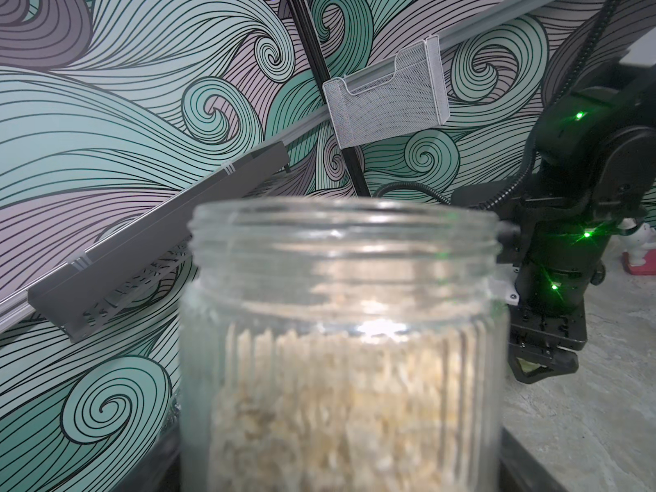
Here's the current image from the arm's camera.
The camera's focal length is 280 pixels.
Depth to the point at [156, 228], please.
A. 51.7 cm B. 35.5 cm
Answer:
B
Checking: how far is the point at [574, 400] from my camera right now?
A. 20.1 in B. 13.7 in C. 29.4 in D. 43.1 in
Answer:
B
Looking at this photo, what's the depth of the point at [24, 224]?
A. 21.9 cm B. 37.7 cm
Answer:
B
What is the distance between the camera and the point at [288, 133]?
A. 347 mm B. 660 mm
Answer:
B
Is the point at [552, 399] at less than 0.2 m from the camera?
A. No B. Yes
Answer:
A
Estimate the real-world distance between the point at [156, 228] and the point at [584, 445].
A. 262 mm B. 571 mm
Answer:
B
